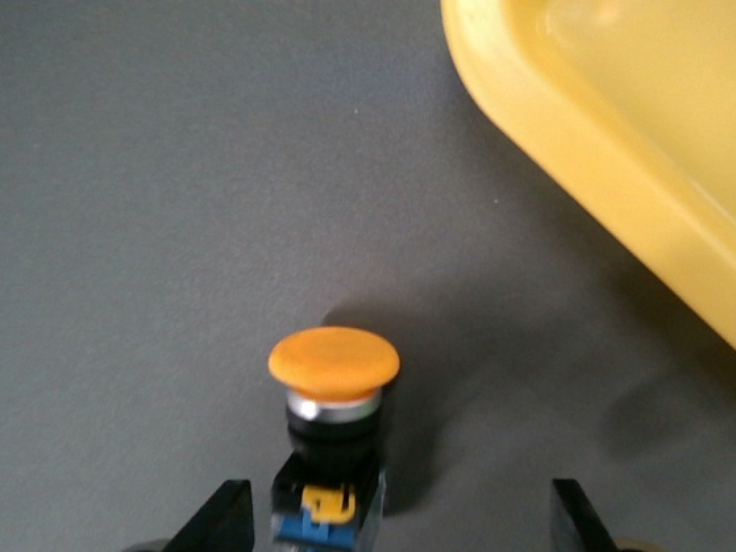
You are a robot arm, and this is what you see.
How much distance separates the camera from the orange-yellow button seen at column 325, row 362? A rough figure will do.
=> Its depth is about 15 centimetres.
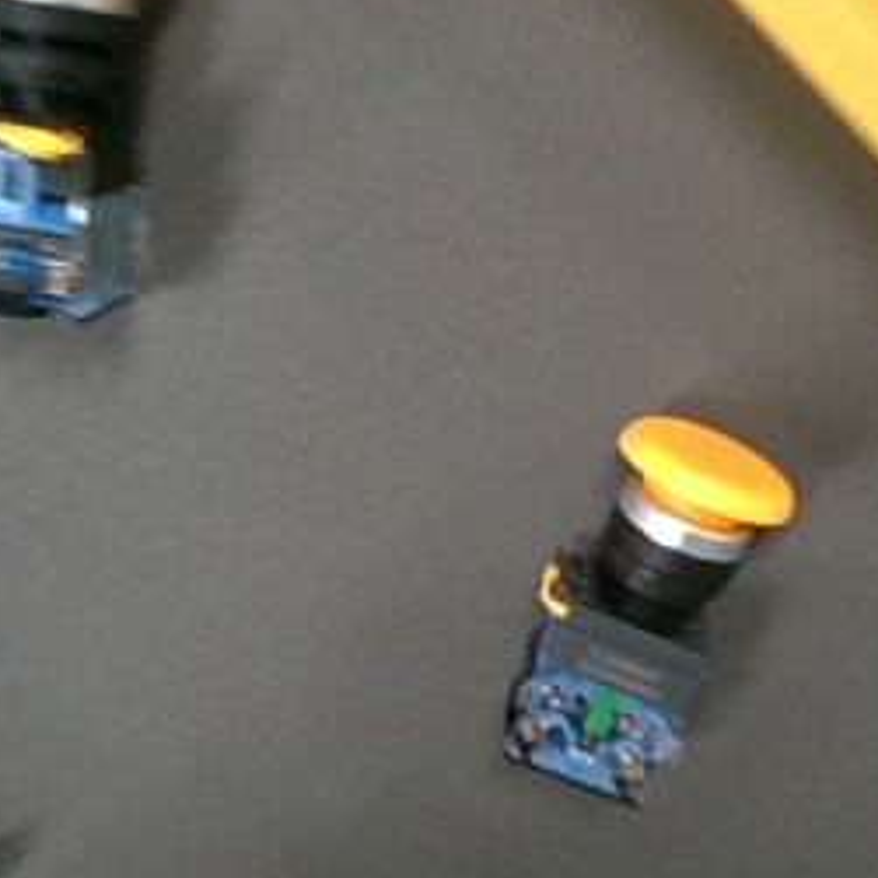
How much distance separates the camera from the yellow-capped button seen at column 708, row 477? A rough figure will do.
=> Its depth is about 27 centimetres.
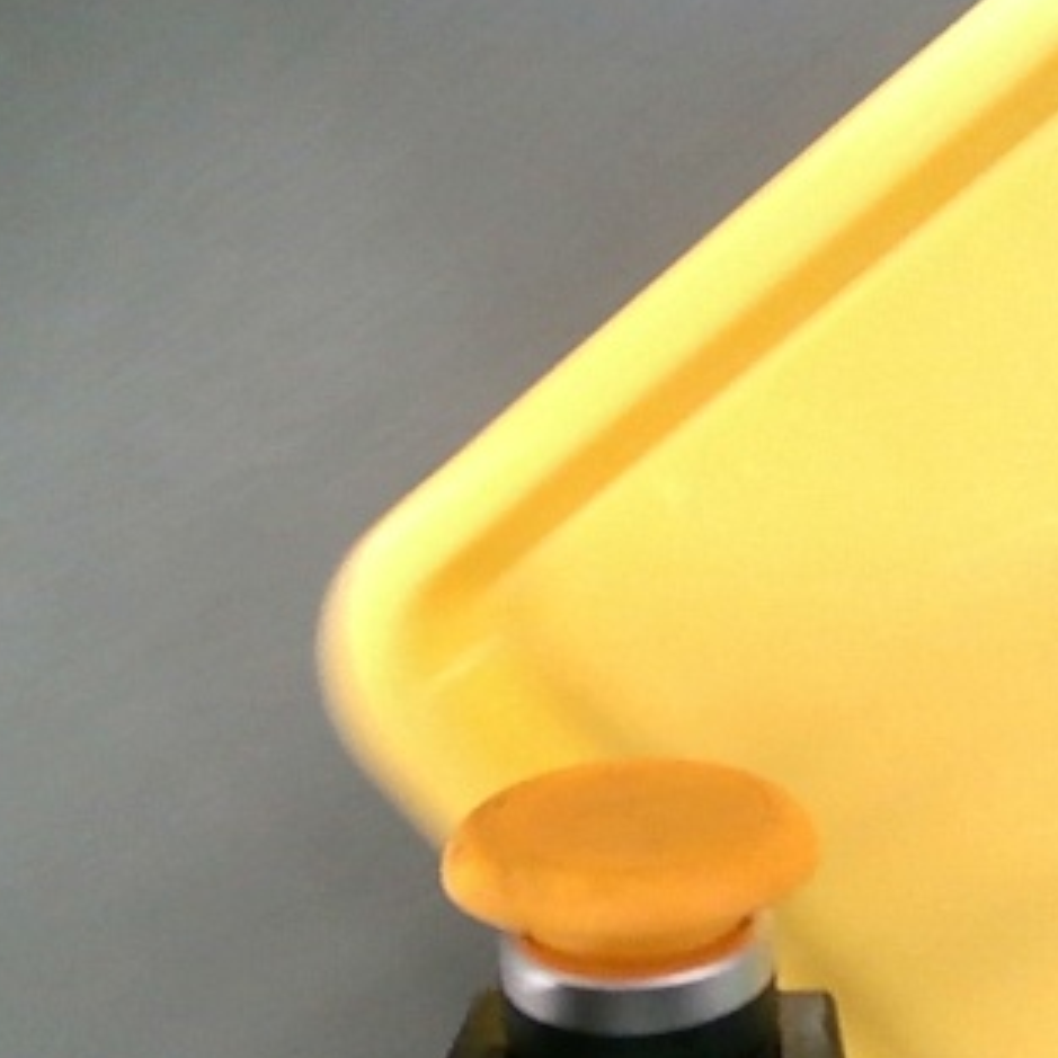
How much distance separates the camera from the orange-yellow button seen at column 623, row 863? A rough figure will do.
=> Its depth is about 14 centimetres.
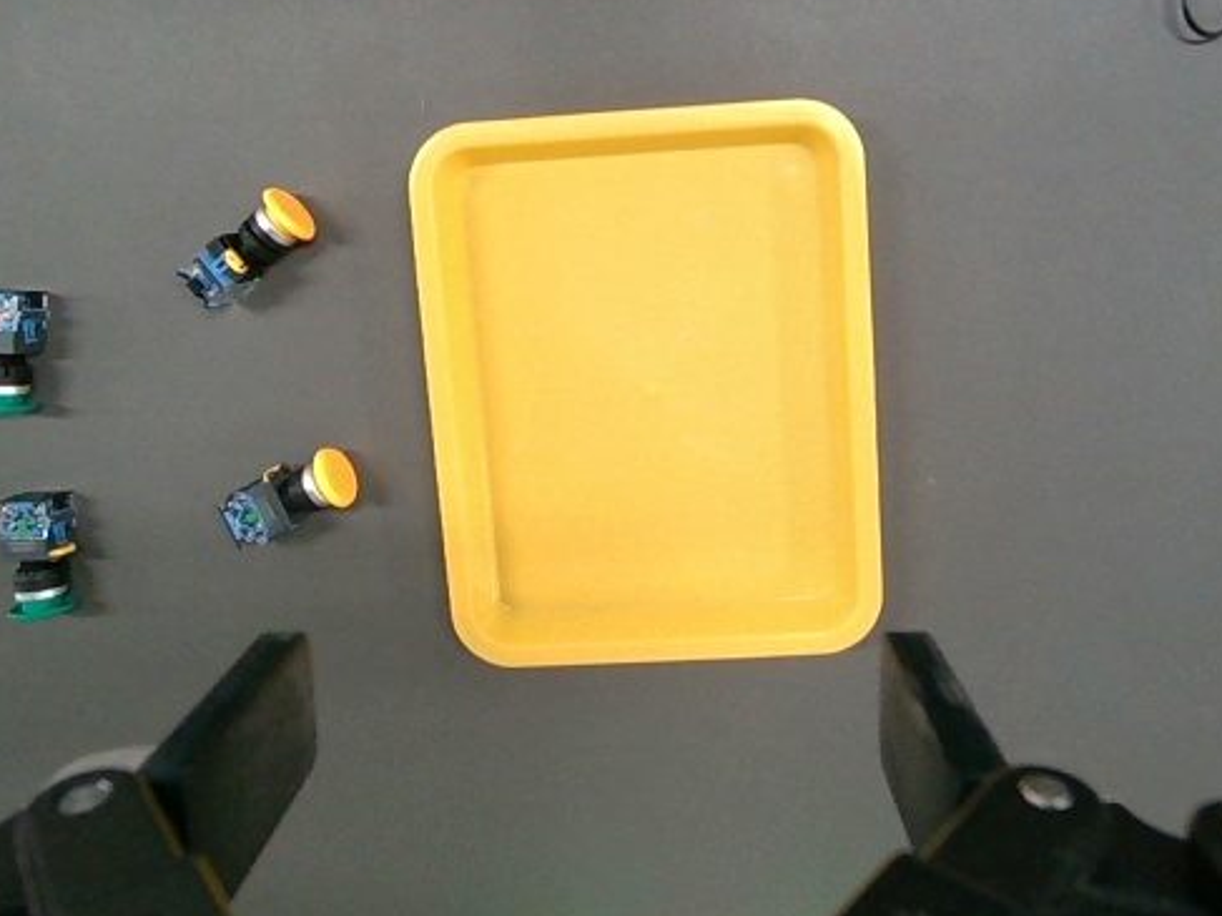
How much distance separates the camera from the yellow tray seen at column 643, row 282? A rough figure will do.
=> Its depth is about 60 centimetres.
